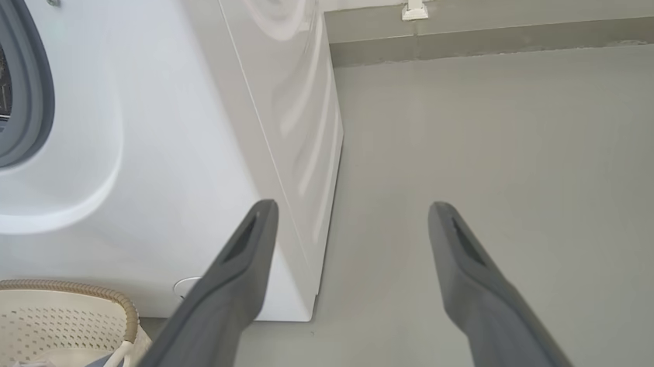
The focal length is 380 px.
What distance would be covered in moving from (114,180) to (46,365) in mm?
360

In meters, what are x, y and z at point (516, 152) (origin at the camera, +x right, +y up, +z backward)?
(0.324, 0.054, -0.644)

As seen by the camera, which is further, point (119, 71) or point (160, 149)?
point (160, 149)

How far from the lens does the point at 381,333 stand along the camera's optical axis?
0.47 metres

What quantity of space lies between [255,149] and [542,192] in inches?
18.25

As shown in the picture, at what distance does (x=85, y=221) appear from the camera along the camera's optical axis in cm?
38.2

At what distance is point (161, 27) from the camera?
0.748 feet

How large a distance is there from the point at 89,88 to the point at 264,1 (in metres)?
0.16

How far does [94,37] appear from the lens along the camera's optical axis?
0.819 ft

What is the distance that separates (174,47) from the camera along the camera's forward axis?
9.32 inches

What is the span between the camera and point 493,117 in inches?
28.48

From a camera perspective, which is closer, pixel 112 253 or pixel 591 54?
pixel 112 253

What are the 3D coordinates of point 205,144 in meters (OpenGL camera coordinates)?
(-0.091, 0.030, -0.290)

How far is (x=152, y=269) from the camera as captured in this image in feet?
1.42

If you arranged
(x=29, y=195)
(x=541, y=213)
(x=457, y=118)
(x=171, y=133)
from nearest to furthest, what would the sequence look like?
(x=171, y=133)
(x=29, y=195)
(x=541, y=213)
(x=457, y=118)

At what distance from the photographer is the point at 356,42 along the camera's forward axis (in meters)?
0.91

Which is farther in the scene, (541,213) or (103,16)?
(541,213)

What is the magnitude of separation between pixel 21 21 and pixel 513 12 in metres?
0.98

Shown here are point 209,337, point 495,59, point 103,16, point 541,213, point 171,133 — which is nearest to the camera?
point 209,337

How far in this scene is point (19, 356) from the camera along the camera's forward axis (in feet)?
1.68

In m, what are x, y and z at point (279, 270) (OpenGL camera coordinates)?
(-0.047, -0.087, -0.399)

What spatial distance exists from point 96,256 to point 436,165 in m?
0.51

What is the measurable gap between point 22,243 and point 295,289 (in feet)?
1.00
